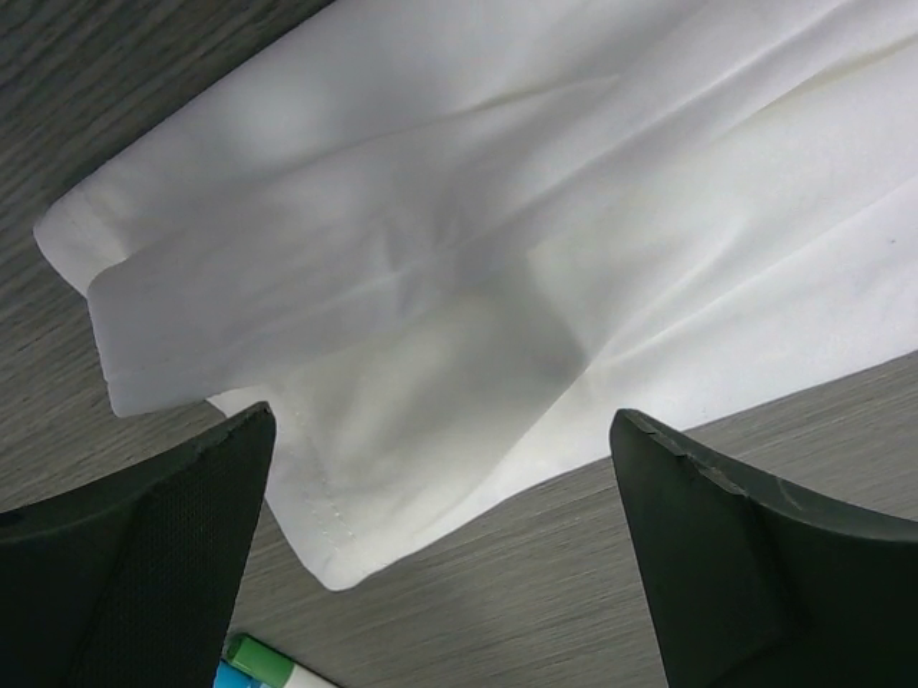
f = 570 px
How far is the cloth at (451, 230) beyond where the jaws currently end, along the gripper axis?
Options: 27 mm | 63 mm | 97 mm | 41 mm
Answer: 27 mm
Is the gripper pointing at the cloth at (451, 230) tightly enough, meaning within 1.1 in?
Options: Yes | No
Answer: No
